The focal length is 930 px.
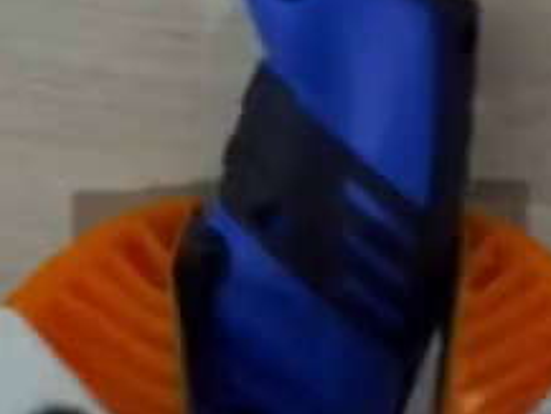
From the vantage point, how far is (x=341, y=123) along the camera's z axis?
17.1 centimetres

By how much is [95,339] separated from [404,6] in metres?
0.081

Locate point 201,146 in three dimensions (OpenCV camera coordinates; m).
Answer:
(-0.016, -0.013, 0.197)

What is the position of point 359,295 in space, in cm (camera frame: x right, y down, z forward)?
(1.6, 1.7, 17.3)

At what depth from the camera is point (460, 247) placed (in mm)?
173

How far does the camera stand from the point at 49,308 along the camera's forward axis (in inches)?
6.53

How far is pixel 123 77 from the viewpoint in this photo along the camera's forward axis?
19.3 centimetres

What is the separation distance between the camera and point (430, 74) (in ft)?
0.553

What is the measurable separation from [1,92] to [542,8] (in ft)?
0.369

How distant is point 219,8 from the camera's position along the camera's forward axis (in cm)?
18.8

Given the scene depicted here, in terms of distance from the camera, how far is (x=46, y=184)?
20.0 centimetres

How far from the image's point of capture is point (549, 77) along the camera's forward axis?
0.626ft

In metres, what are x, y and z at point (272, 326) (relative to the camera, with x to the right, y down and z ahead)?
(0.000, 0.022, 0.175)

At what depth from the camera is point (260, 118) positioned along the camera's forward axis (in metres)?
0.175

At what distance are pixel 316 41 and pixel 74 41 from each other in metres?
0.052

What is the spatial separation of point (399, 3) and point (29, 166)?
0.282 feet
